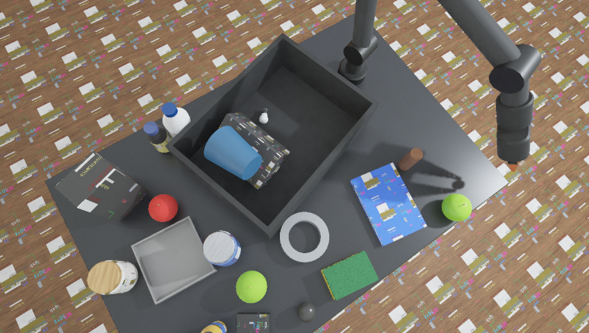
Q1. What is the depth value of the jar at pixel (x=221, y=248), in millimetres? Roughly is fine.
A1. The camera is 708 mm from the jar at pixel (x=221, y=248).

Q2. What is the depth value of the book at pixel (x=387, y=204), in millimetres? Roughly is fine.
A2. The camera is 848 mm from the book at pixel (x=387, y=204).

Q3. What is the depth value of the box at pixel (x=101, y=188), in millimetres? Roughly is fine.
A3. The camera is 671 mm from the box at pixel (x=101, y=188).

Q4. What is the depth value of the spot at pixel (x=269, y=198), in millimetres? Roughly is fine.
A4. The camera is 851 mm from the spot at pixel (x=269, y=198).

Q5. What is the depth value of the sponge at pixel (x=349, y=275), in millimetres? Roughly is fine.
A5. The camera is 775 mm from the sponge at pixel (x=349, y=275).

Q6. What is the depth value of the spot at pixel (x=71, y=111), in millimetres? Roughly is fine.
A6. The camera is 1785 mm from the spot at pixel (x=71, y=111).

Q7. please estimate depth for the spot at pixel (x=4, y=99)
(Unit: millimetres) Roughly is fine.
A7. It's 1787 mm away.

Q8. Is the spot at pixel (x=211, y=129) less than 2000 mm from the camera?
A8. Yes.

